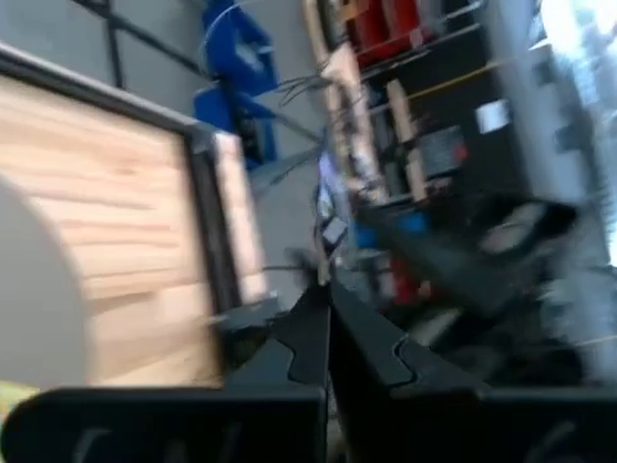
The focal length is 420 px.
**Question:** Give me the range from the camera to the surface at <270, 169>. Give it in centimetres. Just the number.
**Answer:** 238.1

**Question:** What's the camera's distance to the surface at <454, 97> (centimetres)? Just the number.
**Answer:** 456.8

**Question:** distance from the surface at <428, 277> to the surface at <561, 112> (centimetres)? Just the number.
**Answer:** 503.9

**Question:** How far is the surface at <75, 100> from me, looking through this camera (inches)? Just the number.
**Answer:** 19.9

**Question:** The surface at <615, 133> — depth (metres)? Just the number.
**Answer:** 3.832

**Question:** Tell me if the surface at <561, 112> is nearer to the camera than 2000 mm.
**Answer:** no

